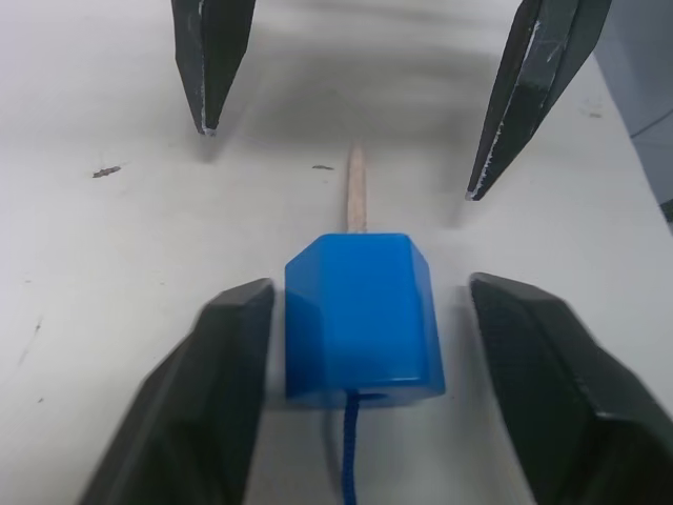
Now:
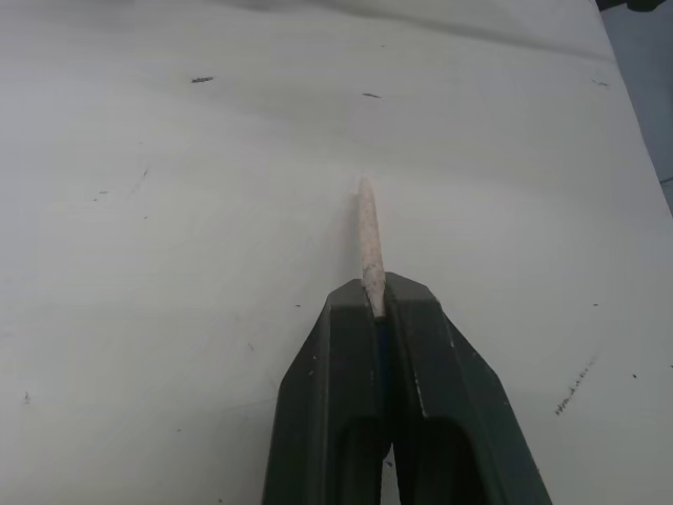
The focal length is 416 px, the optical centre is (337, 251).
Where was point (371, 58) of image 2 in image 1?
[321, 110]
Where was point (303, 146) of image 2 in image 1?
[245, 259]
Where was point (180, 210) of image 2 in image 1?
[89, 384]
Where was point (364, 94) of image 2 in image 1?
[316, 166]
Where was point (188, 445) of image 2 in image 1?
out of view
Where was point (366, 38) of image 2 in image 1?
[312, 82]
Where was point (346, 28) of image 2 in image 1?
[286, 71]
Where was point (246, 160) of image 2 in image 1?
[173, 290]
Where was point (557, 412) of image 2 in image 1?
out of view
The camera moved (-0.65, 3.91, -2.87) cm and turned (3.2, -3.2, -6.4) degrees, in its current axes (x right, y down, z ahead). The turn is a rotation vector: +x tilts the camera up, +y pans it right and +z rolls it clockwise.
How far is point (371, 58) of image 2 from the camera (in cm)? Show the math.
Match in image 1: (321, 110)
Lens distortion: small
With the camera's turn undone = (321, 110) rotated by (-3.2, 3.2, 6.4) degrees = (359, 136)
Disparity in y = 136 - 58 = 78 px
Pixels from centre = 136 - 251 = -115 px
Depth = (focal length * move down - pixels from centre * move ahead) / disparity = (416 * 3.91 - (-115) * (-2.87)) / 78 = (1626.56 - 330.05) / 78 = 1296.51 / 78 = 16.6 cm
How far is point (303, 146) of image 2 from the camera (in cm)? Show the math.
Match in image 1: (245, 259)
Lens distortion: small
With the camera's turn undone = (245, 259) rotated by (-3.2, 3.2, 6.4) degrees = (267, 273)
Disparity in y = 273 - 146 = 127 px
Pixels from centre = 273 - 251 = 22 px
Depth = (focal length * move down - pixels from centre * move ahead) / disparity = (416 * 3.91 - 22 * (-2.87)) / 127 = (1626.56 - (-63.14)) / 127 = 1689.7 / 127 = 13.3 cm
